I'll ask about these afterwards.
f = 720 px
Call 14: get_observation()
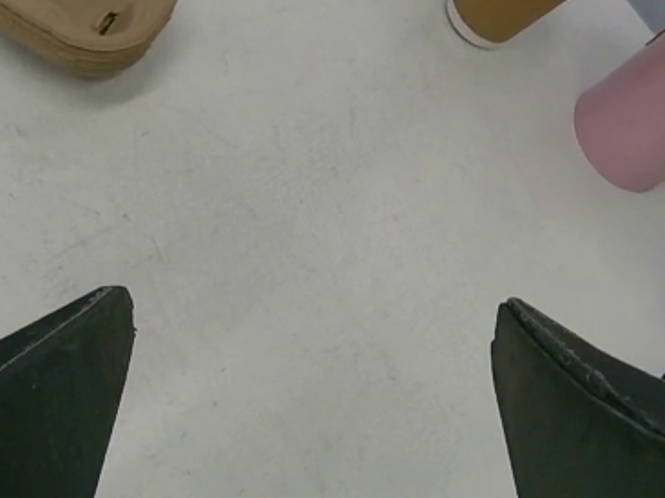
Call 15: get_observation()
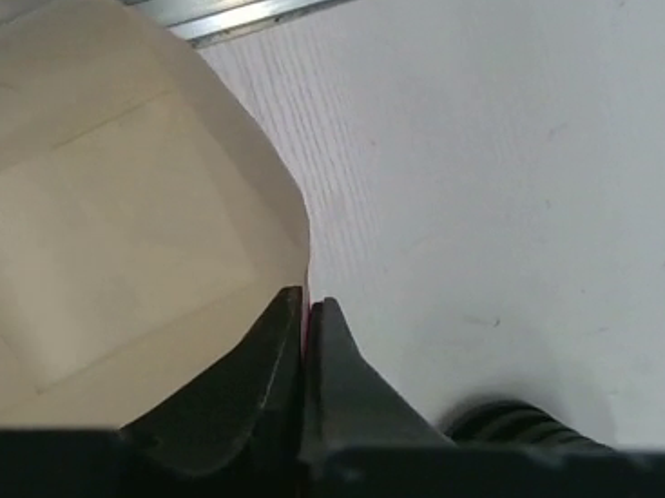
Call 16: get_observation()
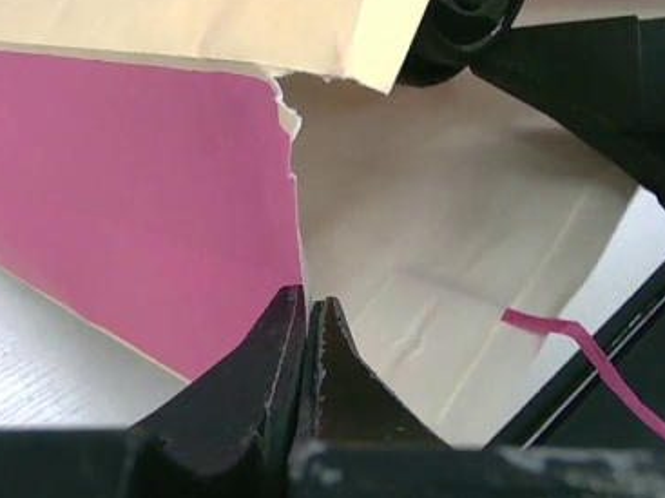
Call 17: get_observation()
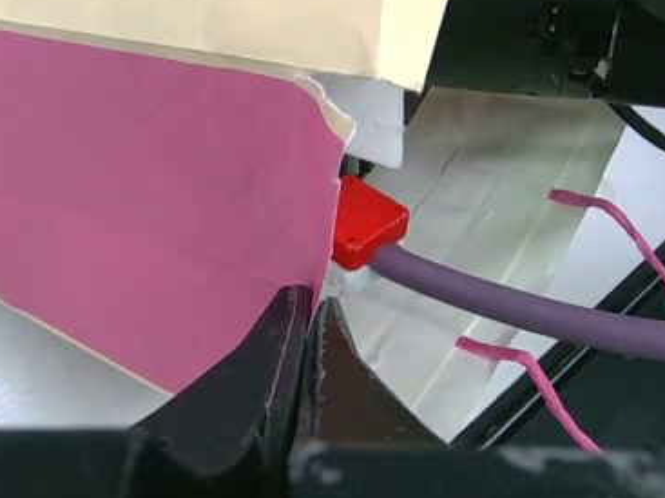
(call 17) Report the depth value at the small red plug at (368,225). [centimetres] Looking through the camera, the small red plug at (368,225) is about 14 centimetres away.
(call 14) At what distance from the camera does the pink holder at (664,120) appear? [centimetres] The pink holder at (664,120) has a depth from the camera of 54 centimetres.
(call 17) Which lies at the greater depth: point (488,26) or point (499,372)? Of the two, point (488,26) and point (499,372), the farther is point (499,372).
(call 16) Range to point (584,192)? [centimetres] By my estimate, point (584,192) is 24 centimetres from the camera.
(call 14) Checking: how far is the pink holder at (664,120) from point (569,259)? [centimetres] The actual distance between the pink holder at (664,120) and point (569,259) is close to 13 centimetres.
